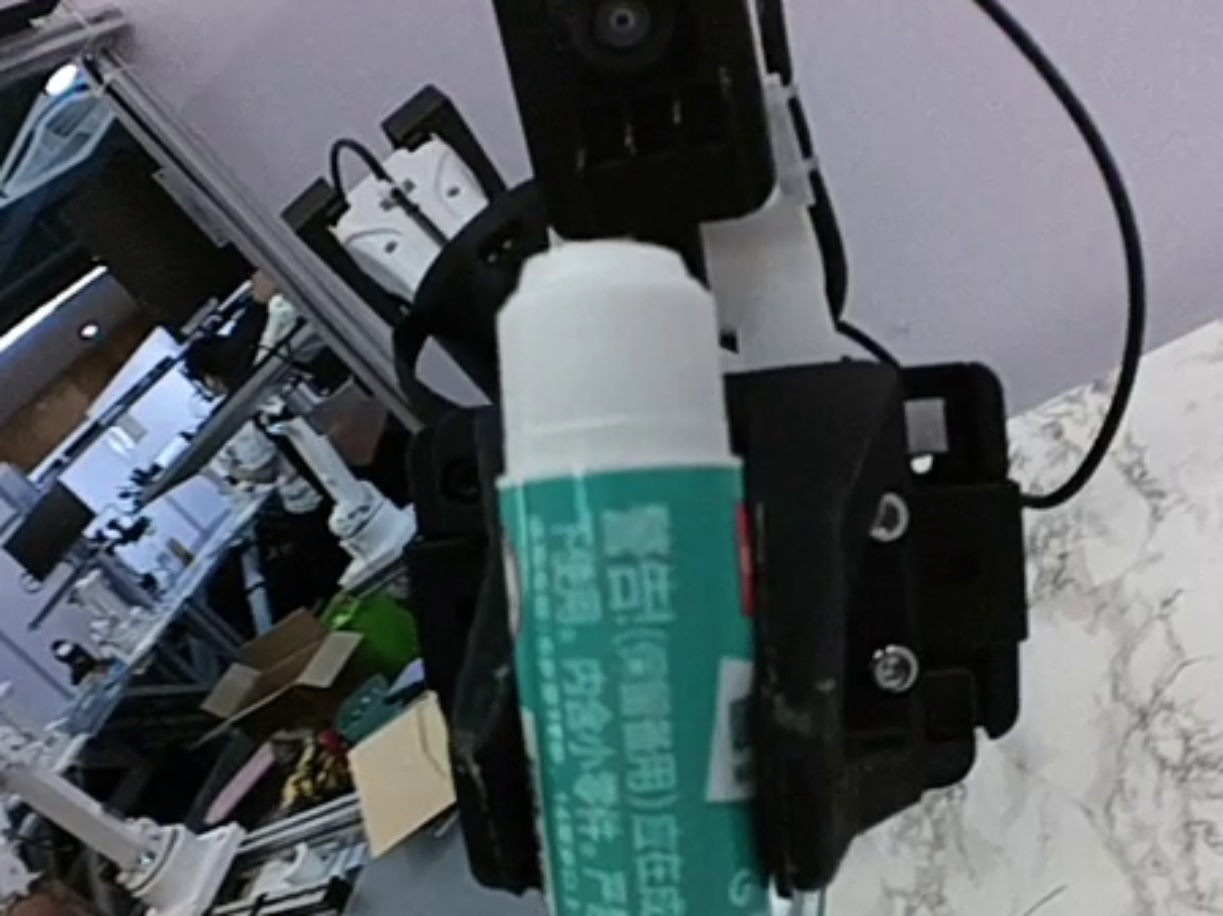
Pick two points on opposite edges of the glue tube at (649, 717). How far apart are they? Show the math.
True size: about 1.7 cm
Opposite edges: (527, 726), (746, 711)
Size in pixels = sqrt((746 - 527)^2 + (726 - 711)^2) = 220 px
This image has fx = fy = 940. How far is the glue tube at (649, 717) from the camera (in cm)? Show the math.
Distance from the camera = focal length * true size / size in pixels = 940 * 1.7 / 220 = 7.3 cm
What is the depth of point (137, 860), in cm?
97.1
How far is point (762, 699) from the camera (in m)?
0.07
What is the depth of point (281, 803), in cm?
254.9
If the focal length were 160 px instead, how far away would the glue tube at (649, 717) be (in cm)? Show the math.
Distance from the camera = focal length * true size / size in pixels = 160 * 1.7 / 220 = 1.2 cm
